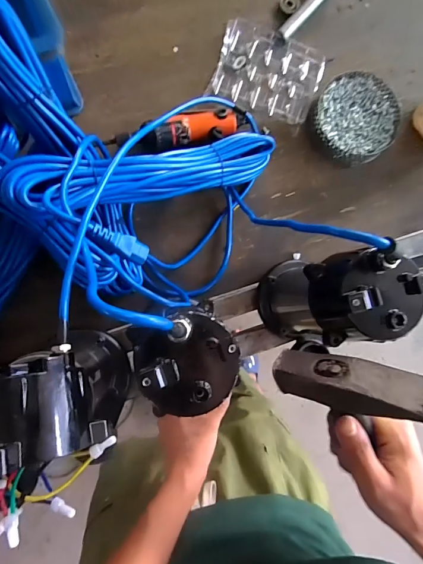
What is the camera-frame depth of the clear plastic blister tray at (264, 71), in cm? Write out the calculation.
Edge pixels: (219, 54), (317, 91)
True size across the view ≈ 16.8 cm
Size in pixels = √((317 - 219)² + (91 - 54)²) = 105 px
Focal length ≈ 350 px
Distance = focal length · true size / size in pixels = 350 · 16.8 / 105 = 56.0 cm
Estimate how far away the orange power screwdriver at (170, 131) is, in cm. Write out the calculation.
Edge pixels: (105, 144), (246, 113)
True size across the view ≈ 21.3 cm
Size in pixels = √((246 - 105)² + (144 - 113)²) = 144 px
Distance = focal length · true size / size in pixels = 350 · 21.3 / 144 = 51.8 cm
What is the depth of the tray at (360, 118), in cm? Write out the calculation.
Edge pixels: (353, 71), (353, 165)
True size across the view ≈ 15.2 cm
Size in pixels = 165 - 71 = 94 px
Distance = focal length · true size / size in pixels = 350 · 15.2 / 94 = 56.6 cm
